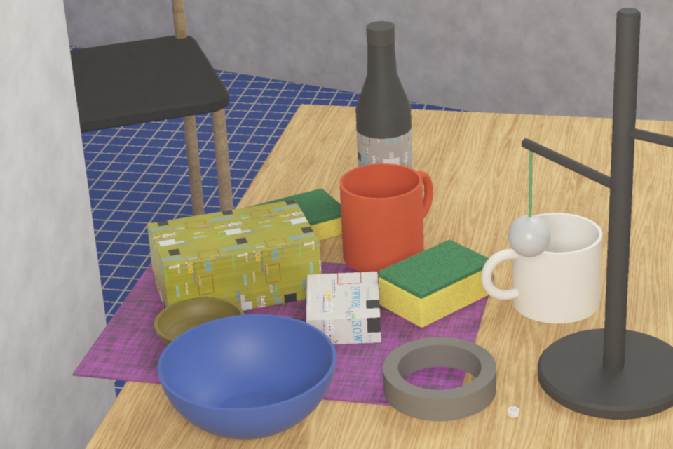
[request] Does the box at x=235, y=256 fall at a range of less than 0.7 metres from the camera?
(A) No (B) Yes
[reply] A
[request] how far apart the box at x=235, y=256 and the ball at x=529, y=236
(A) 0.4 metres (B) 0.3 metres
[reply] B
[request] Which has the lower depth value, the surface at x=167, y=215 or the bowl at x=247, y=374?
(A) the surface at x=167, y=215 (B) the bowl at x=247, y=374
[reply] B
[request] What's the depth to the surface at x=366, y=400?
(A) 0.7 metres (B) 1.4 metres
[reply] B
[request] Using depth, how far is the surface at x=492, y=404 from the bowl at x=247, y=374?
(A) 0.1 metres (B) 0.2 metres
[reply] B
